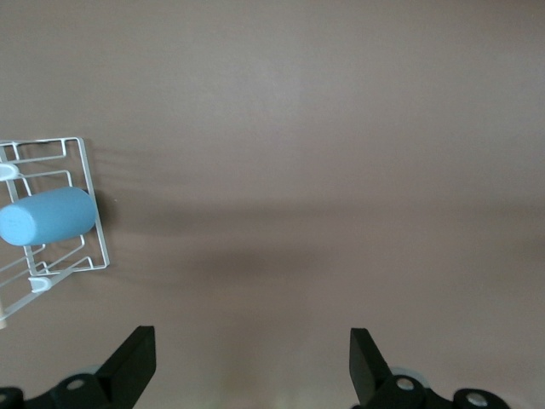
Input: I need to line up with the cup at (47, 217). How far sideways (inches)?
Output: That's 11.2 in left.
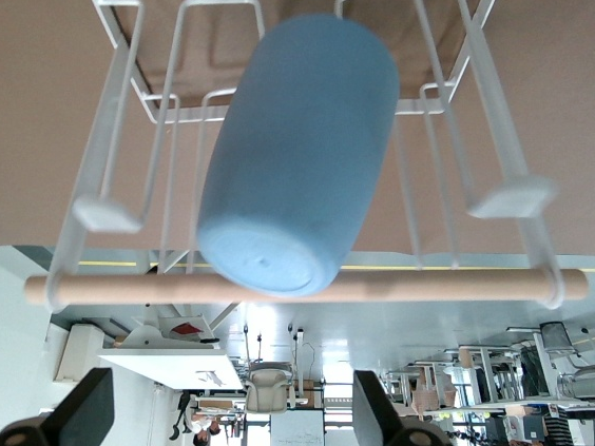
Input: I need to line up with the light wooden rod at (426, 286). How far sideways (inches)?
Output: That's 3.3 in right.
